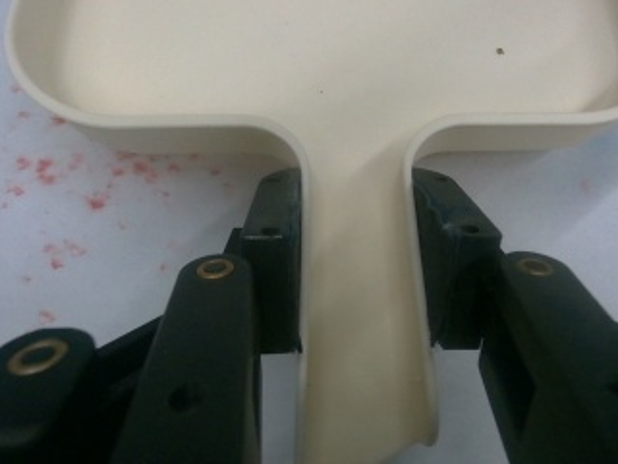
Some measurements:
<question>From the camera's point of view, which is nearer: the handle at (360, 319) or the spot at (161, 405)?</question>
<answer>the spot at (161, 405)</answer>
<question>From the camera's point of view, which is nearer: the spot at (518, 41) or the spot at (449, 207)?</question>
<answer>the spot at (449, 207)</answer>
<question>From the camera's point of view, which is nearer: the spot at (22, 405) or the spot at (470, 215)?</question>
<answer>the spot at (22, 405)</answer>
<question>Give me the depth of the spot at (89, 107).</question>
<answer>0.111 meters</answer>
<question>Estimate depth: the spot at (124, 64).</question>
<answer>0.121 meters</answer>
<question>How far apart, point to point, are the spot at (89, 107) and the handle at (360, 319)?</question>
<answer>0.088 meters</answer>
